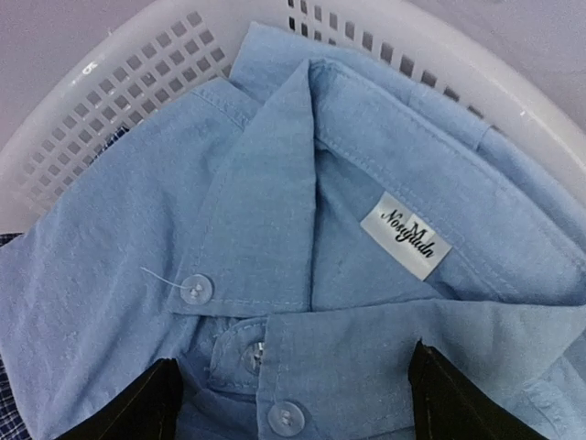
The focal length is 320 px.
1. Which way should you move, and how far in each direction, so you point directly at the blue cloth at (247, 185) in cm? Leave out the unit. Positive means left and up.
(1.5, 4.6)
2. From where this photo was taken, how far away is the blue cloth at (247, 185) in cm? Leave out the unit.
11.9
